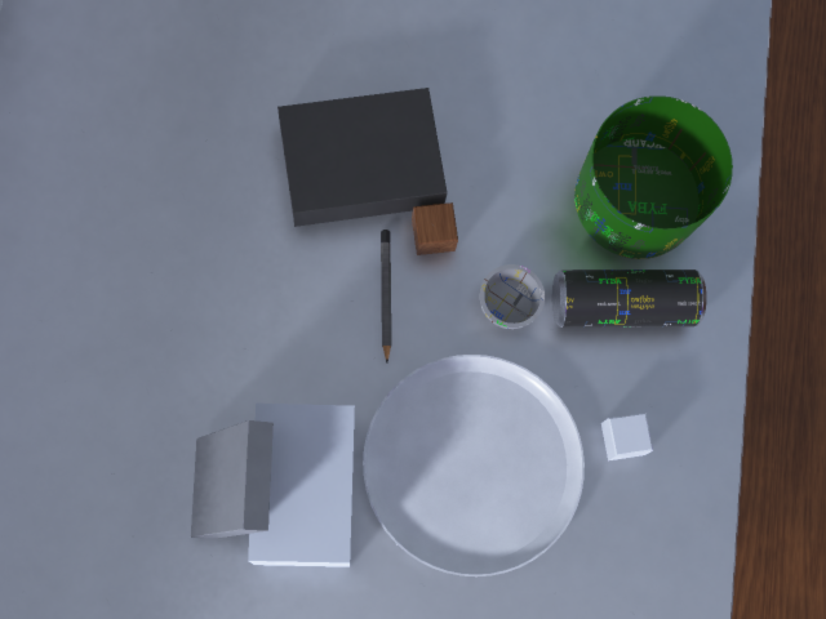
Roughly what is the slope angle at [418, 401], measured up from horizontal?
0°.
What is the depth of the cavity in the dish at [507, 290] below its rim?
2.3 cm.
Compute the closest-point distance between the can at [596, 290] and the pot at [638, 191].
1.8 cm.
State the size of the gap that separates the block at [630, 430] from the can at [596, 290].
8.1 cm.
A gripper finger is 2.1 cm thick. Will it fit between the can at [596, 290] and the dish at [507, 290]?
No.
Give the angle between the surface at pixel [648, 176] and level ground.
0°.
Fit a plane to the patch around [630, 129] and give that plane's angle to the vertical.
2°.
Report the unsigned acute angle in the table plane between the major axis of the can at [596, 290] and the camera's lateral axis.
1°.
